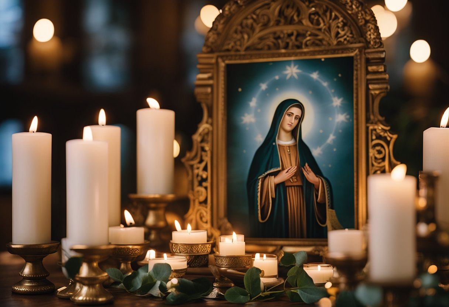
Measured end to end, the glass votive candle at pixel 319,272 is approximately 0.05 m.
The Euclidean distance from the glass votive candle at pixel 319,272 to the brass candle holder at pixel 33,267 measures 0.47 m.
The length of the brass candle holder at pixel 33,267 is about 0.08 m.
